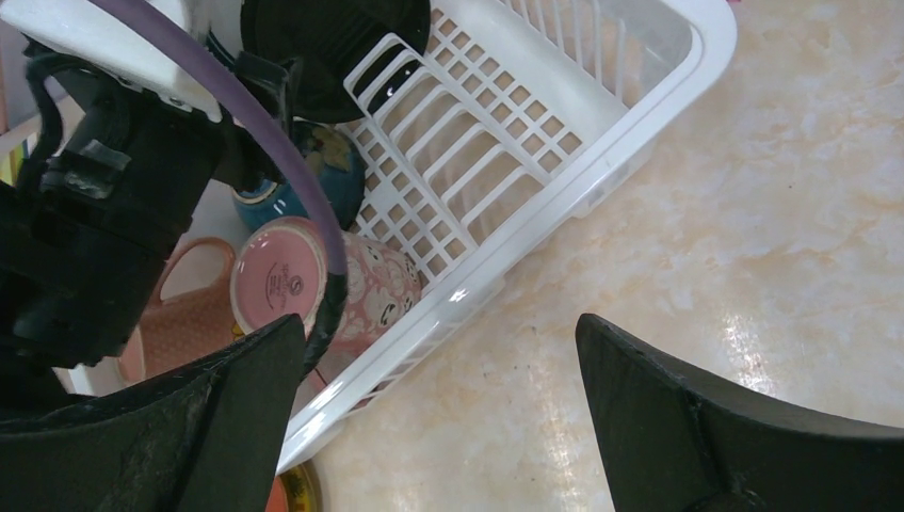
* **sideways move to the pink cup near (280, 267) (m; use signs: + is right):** -0.103
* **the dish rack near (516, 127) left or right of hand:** right
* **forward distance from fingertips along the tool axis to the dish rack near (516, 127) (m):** 0.242
